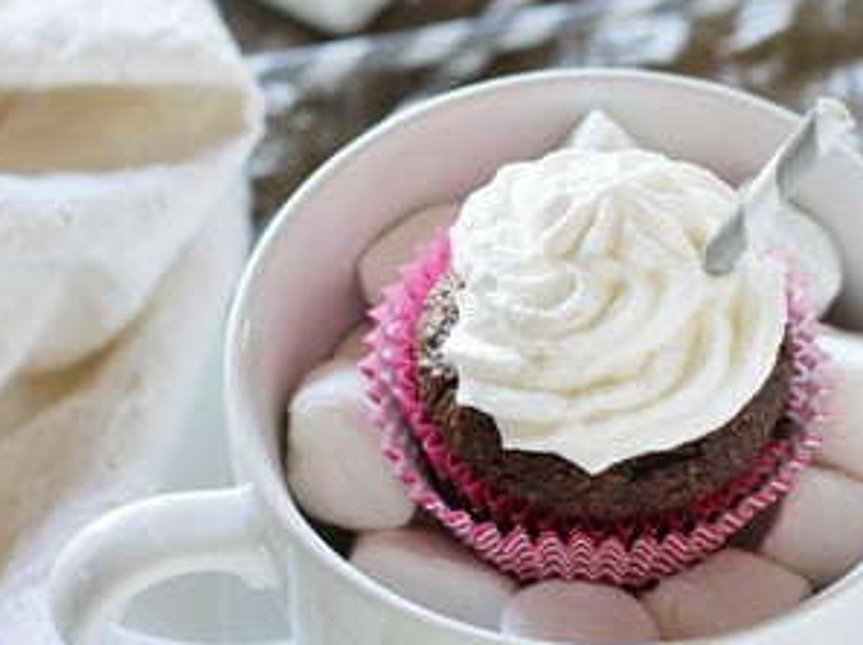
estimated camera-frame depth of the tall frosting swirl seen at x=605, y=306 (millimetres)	457
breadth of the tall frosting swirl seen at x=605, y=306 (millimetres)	45
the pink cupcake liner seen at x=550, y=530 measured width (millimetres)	53
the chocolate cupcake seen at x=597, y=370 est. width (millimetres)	58
